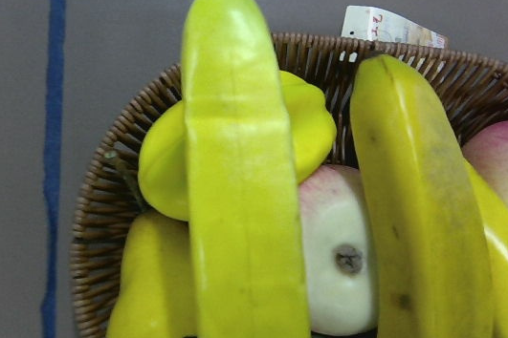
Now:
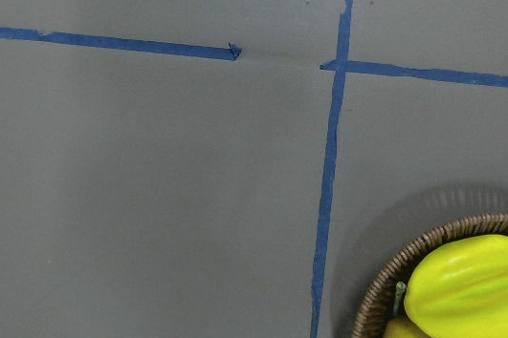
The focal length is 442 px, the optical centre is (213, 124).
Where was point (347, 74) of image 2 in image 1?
out of view
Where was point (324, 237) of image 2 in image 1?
[57, 118]
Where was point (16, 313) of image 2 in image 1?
out of view
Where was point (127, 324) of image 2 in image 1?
out of view
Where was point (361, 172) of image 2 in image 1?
[101, 26]
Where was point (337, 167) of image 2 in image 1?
[67, 22]
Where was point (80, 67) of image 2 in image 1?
out of view
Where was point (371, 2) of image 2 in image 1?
out of view
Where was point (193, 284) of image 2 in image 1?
out of view
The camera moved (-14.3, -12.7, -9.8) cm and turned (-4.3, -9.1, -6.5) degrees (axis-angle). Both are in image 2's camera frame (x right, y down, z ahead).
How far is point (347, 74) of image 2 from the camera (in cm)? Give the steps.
In image 1: out of view, so can't triangulate
Depth by eye ≈ 37.9 cm
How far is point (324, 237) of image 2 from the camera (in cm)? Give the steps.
In image 1: (57, 118)
Lens distortion: small
With the camera's turn undone = (57, 118) rotated by (4.3, 9.1, 6.5) degrees = (135, 73)
Disparity in x = 135 - 324 = -189 px
Pixels from centre = 135 - 213 = -78 px
Depth = (focal length · move right - pixels from centre · move ahead) / disparity = (442 · (-14.3) - (-78) · (-9.8)) / (-189) = (-6320.6 - 764.4) / (-189) = -7085 / (-189) = 37.5 cm
